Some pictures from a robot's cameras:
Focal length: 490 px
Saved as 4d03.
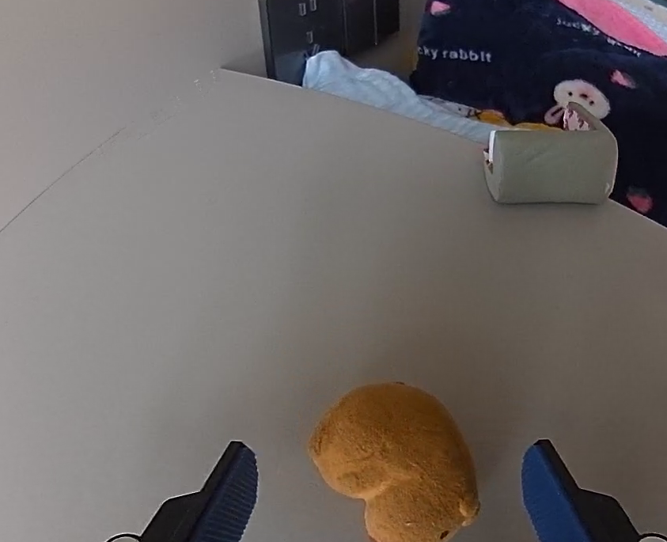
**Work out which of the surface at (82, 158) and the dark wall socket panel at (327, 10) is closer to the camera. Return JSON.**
{"result": "surface at (82, 158)"}

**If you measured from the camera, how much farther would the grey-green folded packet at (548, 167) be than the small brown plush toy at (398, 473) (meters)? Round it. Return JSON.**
{"result_m": 0.08}

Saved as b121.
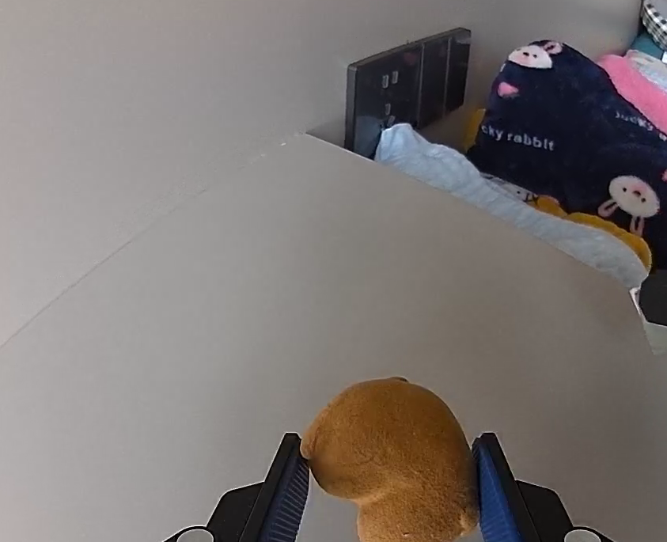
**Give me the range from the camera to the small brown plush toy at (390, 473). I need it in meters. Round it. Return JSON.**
{"result_m": 0.10}

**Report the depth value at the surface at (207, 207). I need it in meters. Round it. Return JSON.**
{"result_m": 0.27}

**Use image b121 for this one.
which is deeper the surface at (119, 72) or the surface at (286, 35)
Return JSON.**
{"result": "surface at (286, 35)"}

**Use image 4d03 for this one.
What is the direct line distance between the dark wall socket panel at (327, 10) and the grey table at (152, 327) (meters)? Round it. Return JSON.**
{"result_m": 0.30}

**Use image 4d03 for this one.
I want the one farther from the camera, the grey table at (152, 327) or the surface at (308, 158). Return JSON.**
{"result": "surface at (308, 158)"}

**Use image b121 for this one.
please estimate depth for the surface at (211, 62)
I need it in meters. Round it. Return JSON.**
{"result_m": 0.24}

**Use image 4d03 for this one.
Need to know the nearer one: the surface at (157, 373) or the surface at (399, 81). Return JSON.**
{"result": "surface at (157, 373)"}

